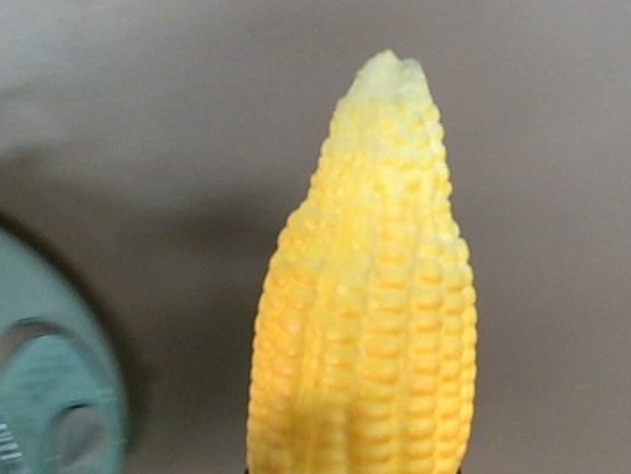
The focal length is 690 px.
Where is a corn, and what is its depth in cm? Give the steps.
Location: (363, 383)
Edge pixels: (254, 351), (473, 364)
Size in pixels = sqrt((473 - 254)**2 + (364 - 351)**2) = 219 px
Physical size ~ 4.1 cm
Distance from the camera = focal length * physical size / size in pixels = 690 * 4.1 / 219 = 12.9 cm
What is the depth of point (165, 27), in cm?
33.1
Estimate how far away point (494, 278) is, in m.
0.370
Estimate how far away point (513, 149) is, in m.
0.339
